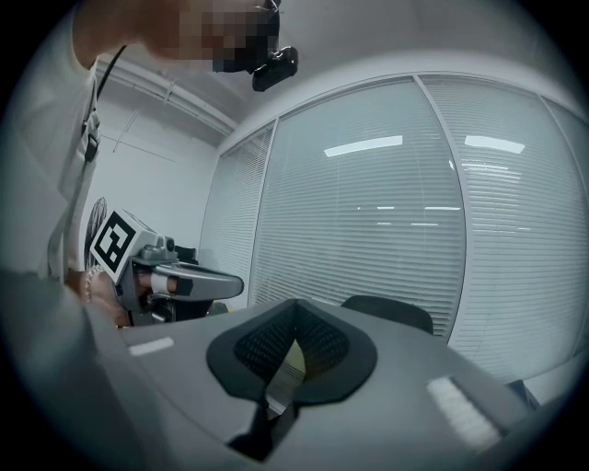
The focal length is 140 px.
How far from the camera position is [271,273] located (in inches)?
31.51

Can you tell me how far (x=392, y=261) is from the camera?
46.1cm

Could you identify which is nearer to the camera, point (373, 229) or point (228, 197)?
point (373, 229)

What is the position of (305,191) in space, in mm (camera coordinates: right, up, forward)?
(54, 225, 750)

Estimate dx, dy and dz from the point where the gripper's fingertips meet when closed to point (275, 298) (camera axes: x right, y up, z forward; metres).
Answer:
(-0.107, -0.332, 0.650)

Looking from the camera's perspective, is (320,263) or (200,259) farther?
(200,259)

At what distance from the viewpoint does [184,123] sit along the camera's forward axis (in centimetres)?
135.1

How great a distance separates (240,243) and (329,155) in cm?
83.9

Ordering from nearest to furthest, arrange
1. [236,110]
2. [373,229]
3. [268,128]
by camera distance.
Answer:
[373,229] < [268,128] < [236,110]

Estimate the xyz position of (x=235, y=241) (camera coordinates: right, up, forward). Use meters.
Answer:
(-0.475, -0.072, 1.044)

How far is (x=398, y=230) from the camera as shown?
1.521 feet

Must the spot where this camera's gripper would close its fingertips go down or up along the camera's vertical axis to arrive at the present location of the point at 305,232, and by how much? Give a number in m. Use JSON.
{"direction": "up", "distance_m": 0.053}

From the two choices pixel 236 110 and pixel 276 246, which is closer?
pixel 276 246

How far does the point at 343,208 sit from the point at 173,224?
6.231 feet

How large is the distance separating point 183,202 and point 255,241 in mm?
1369

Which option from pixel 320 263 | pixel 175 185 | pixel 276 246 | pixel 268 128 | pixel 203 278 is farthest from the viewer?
pixel 175 185

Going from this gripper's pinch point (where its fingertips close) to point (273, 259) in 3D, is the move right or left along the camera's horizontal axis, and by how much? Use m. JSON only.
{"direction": "left", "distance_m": 0.120}

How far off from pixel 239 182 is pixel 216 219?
0.468 m

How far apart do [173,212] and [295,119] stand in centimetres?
171.2

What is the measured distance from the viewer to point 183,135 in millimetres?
1378

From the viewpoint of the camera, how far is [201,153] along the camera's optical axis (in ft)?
5.255

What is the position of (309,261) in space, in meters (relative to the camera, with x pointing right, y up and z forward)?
(0.071, -0.145, 0.671)

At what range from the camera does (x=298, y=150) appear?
829mm

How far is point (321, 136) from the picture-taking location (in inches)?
29.35

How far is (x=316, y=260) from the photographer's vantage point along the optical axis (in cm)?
65.3

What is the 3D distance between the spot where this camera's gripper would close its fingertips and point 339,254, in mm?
528

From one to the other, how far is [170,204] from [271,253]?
157.5 centimetres
